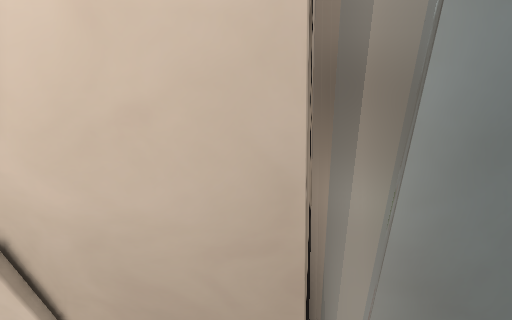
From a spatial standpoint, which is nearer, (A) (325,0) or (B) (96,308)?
(A) (325,0)

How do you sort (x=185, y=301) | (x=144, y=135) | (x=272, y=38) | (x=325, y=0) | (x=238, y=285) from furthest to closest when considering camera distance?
(x=185, y=301) → (x=238, y=285) → (x=144, y=135) → (x=272, y=38) → (x=325, y=0)

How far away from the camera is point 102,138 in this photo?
2.362 ft

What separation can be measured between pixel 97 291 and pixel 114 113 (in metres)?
0.669

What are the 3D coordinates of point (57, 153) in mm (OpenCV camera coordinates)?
(-403, -13, 758)

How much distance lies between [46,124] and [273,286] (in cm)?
66.0

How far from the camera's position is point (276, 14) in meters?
0.535

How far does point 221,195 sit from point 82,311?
75.4 centimetres

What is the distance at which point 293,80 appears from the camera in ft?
1.965

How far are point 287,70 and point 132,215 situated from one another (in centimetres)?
50.7

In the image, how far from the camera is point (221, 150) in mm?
707

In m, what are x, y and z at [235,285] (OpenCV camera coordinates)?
(-0.055, 0.337, 1.002)

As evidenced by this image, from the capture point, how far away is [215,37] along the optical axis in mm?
567

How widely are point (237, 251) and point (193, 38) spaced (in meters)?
0.529

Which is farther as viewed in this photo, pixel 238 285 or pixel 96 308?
pixel 96 308

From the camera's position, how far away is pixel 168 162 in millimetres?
742

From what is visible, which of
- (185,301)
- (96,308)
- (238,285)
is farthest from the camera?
(96,308)

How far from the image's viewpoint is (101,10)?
0.559m

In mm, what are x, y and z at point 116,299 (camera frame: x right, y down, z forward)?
(-419, 419, 1121)

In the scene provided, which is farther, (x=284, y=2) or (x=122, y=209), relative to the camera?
(x=122, y=209)

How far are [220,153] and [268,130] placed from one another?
109mm

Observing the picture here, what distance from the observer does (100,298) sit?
1.127 m

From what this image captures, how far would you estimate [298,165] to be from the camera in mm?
711
